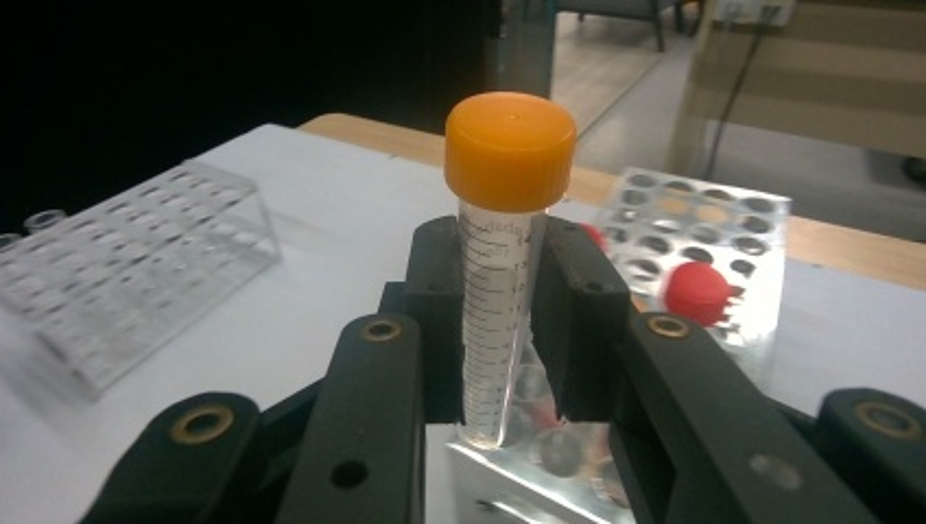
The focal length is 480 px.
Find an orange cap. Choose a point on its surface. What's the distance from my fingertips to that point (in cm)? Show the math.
Where the fingertips would meet: pixel (499, 298), depth ≈ 11.2 cm
Orange cap: pixel (509, 127), depth ≈ 6.7 cm
Forward = object depth - fingertip depth = 6.7 - 11.2 = -4.5 cm
Right of the fingertips ≈ -0.2 cm
Down from the fingertips ≈ -2.7 cm
Total distance = √(forward² + right² + down²) = √((-4.5)² + (-0.2)² + (-2.7)²) = 5.3 cm
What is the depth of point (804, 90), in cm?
119.3
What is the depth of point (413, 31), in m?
1.228
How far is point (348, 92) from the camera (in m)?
1.124
